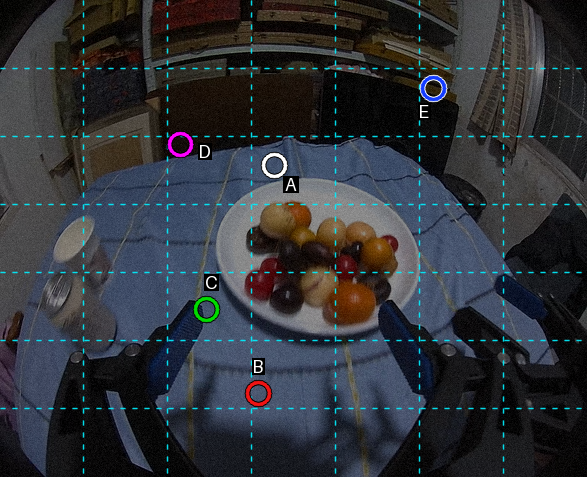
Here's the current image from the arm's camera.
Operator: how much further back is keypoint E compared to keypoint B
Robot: roughly 79.0 centimetres
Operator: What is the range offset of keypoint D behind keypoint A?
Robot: roughly 58.7 centimetres
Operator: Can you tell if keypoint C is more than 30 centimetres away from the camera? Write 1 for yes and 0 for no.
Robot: 0
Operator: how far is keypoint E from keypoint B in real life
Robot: roughly 165.1 centimetres
